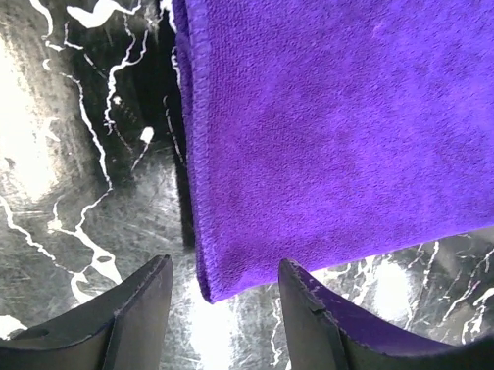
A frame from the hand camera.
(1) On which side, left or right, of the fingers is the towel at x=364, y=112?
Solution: right
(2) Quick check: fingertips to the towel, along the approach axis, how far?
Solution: 67 mm
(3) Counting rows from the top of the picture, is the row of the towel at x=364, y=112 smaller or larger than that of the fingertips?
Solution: smaller
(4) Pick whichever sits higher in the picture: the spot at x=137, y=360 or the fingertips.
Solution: the fingertips
